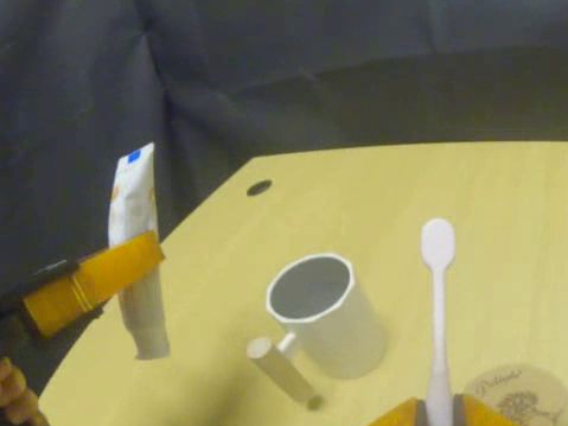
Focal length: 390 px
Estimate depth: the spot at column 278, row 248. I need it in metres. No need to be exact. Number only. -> 0.49
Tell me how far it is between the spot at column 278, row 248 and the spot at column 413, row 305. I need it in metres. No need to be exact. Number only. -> 0.22
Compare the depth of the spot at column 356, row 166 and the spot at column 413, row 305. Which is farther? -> spot at column 356, row 166
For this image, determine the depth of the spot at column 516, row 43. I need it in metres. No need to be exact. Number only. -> 0.46
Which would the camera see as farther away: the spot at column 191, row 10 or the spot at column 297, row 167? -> spot at column 191, row 10
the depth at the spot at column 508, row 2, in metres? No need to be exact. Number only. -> 0.43
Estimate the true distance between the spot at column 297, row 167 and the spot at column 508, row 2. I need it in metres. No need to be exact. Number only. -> 0.49
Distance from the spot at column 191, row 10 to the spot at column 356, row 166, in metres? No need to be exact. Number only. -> 0.69
